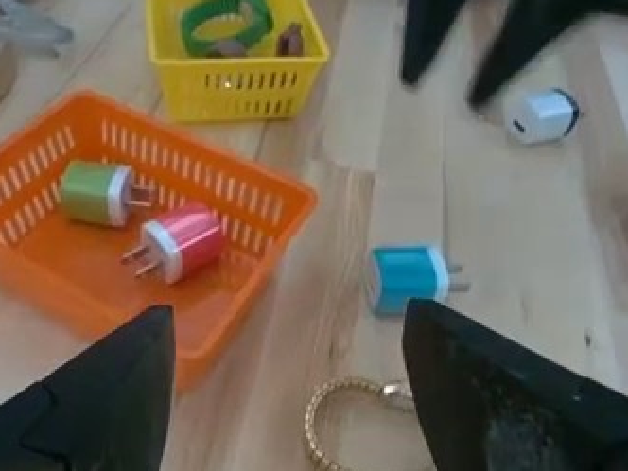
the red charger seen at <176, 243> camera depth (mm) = 303
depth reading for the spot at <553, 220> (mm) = 401
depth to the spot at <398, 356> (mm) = 316
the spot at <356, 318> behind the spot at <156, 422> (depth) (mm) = 240
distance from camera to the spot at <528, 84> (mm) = 504
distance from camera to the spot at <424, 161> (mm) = 423
